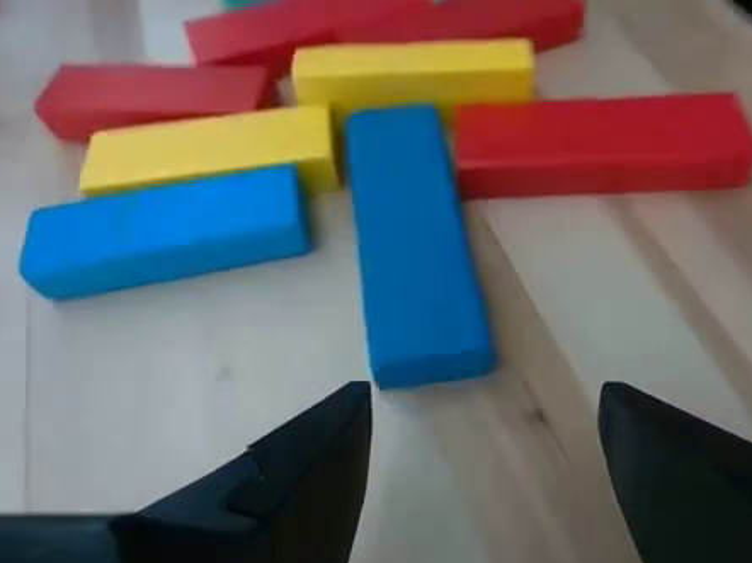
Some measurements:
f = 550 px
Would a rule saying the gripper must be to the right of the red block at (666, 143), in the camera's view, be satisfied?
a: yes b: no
b

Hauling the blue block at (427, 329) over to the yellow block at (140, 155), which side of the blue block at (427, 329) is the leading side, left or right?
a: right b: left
b

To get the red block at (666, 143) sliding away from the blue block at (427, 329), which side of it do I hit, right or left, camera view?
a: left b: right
a

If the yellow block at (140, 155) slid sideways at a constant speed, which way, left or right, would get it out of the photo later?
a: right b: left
a

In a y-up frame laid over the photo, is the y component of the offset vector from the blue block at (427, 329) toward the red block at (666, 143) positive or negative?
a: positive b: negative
a

